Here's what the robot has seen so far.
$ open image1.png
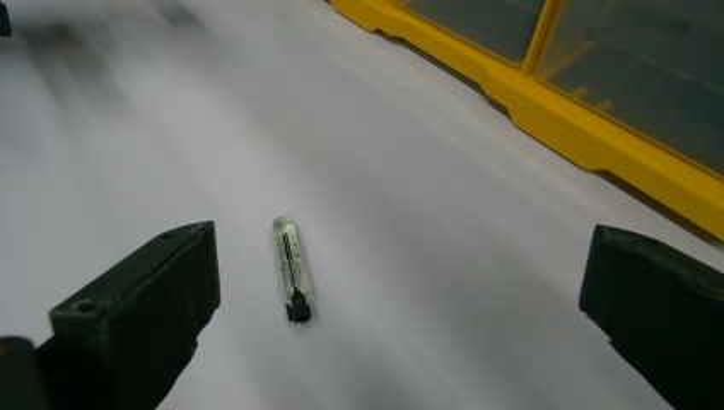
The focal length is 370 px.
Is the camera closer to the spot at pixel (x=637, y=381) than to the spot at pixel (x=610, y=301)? no
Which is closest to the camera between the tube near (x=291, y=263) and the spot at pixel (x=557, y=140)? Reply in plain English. The tube near (x=291, y=263) is closer.
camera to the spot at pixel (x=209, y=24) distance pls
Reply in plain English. Maybe 12.4in.
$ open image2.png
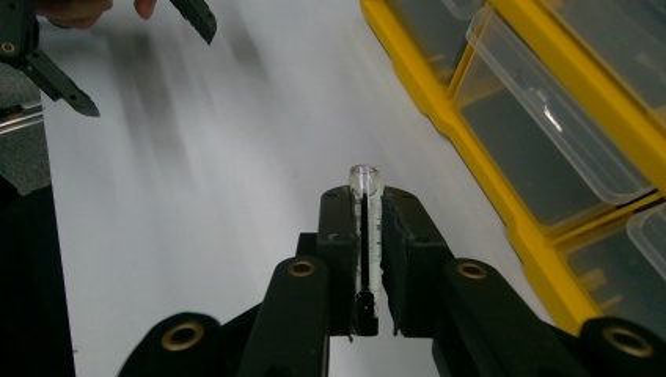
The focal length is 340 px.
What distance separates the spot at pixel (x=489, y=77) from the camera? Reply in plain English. Looks like 8.1in.
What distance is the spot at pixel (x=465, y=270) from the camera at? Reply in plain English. Approximately 2.7in.
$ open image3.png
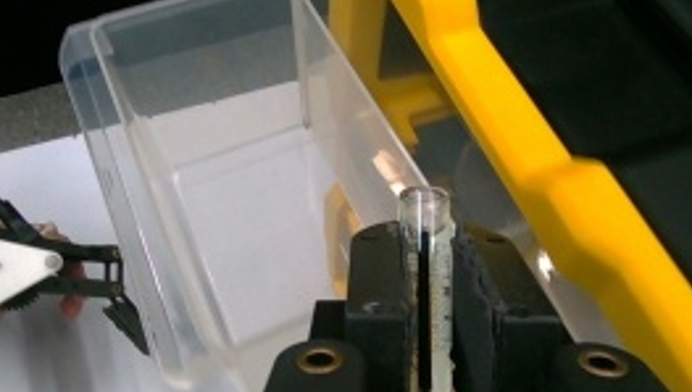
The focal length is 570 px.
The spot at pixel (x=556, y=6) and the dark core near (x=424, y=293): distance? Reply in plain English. Best guess: 5.2in.
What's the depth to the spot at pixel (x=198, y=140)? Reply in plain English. 9.7in from the camera.
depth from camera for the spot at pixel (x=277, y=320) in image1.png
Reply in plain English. It's about 6.3in away.
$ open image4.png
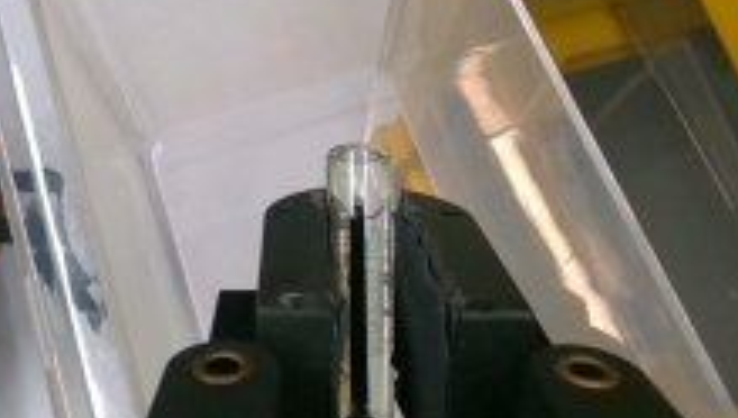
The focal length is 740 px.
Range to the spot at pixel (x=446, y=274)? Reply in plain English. I'd estimate 3.1in.
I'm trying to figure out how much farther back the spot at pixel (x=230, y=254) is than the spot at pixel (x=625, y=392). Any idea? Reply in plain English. Close to 12.3in.
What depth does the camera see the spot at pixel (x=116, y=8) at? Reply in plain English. 5.3in from the camera.
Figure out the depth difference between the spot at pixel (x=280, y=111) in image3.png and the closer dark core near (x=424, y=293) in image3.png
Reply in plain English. It's 6.5in farther away.
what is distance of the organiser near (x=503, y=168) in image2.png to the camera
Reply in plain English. It's roughly 8.9in from the lens.
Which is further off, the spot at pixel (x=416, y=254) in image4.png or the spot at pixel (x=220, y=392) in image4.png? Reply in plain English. The farther one is the spot at pixel (x=416, y=254) in image4.png.
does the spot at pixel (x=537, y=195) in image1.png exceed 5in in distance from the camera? yes
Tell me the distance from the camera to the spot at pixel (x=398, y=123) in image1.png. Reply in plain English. Roughly 9.2in.
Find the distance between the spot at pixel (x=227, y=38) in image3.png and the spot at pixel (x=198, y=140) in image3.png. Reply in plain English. Around 2.1in.
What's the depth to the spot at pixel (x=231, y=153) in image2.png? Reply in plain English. Approximately 10.6in.
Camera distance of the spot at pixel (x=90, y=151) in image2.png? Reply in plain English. 10.6in.
